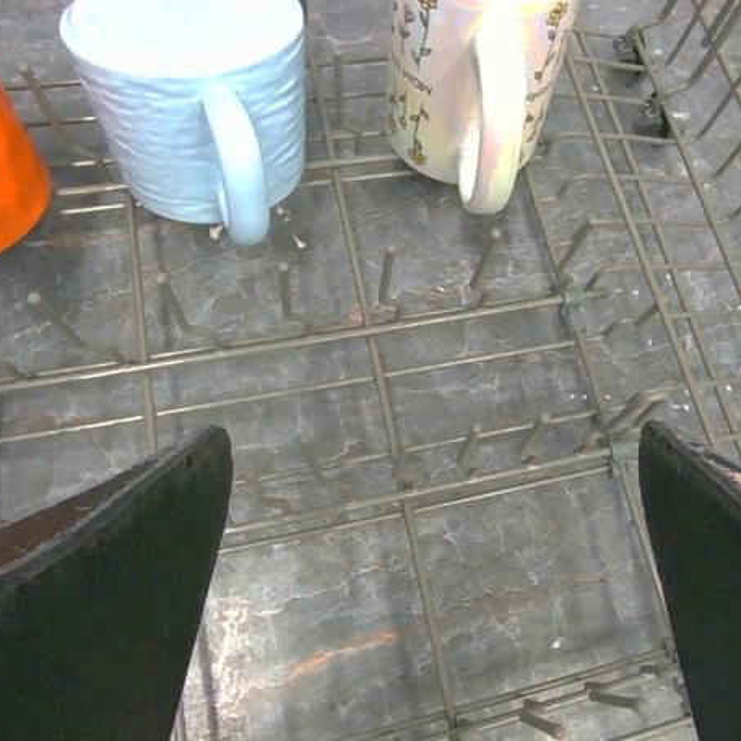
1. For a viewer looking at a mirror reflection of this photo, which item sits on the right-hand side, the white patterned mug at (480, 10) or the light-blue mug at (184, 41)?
The light-blue mug.
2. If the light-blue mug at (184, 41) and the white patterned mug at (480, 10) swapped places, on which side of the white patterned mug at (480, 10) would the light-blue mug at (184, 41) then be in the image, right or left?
Right.
